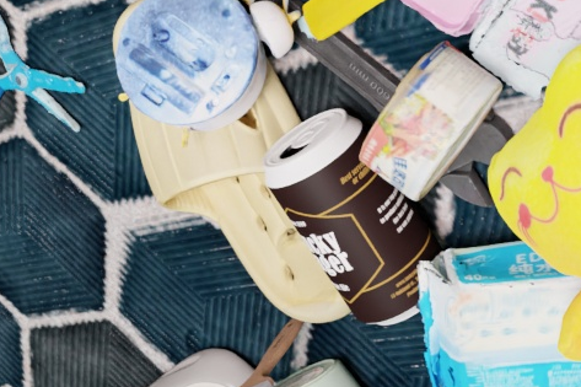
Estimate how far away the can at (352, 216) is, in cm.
71.6
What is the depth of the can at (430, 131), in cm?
64.4
